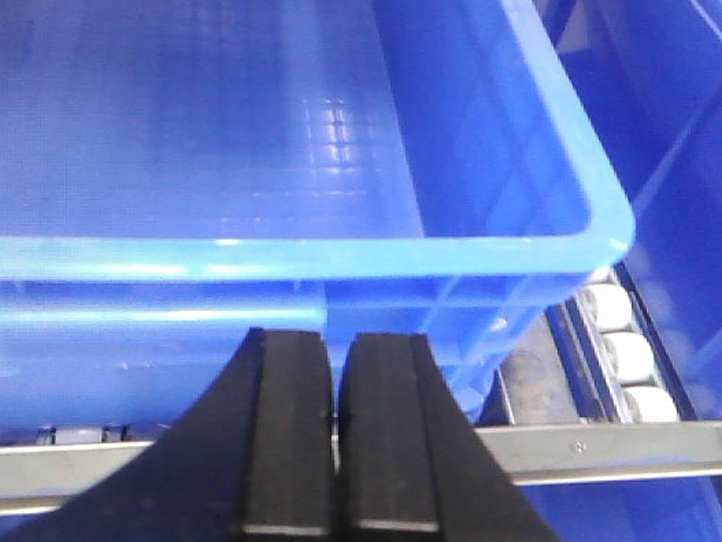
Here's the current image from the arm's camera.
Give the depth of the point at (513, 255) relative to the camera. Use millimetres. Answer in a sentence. The camera is 235 millimeters from the point at (513, 255).
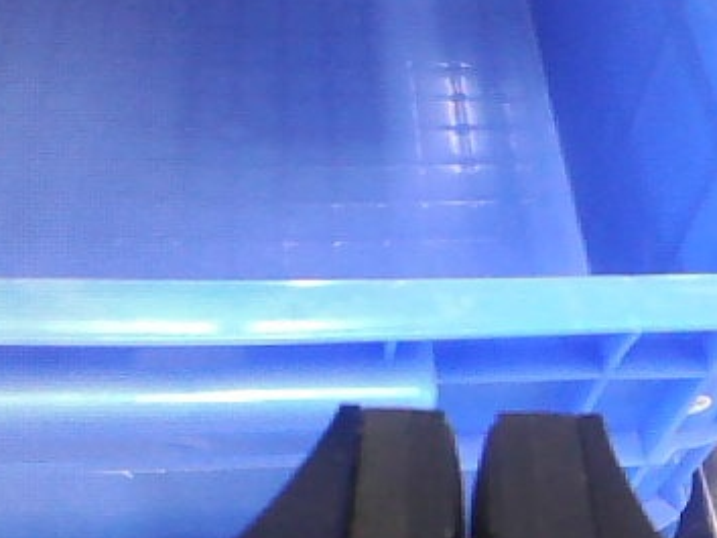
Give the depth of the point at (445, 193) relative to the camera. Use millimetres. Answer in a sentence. The camera is 446 millimeters from the point at (445, 193).
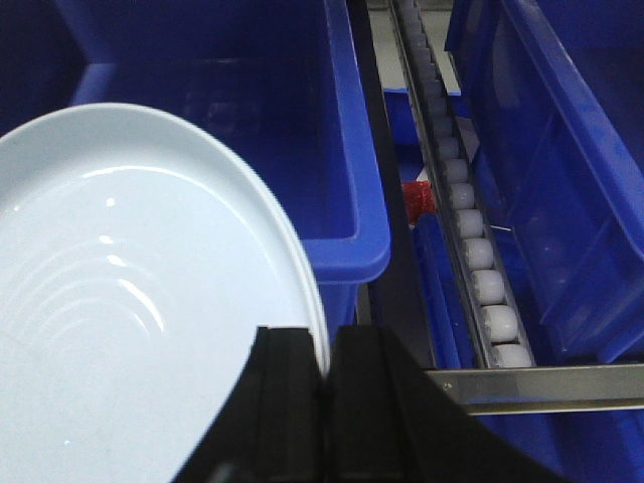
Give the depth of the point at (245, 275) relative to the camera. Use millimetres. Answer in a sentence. The camera is 151 millimeters from the point at (245, 275).
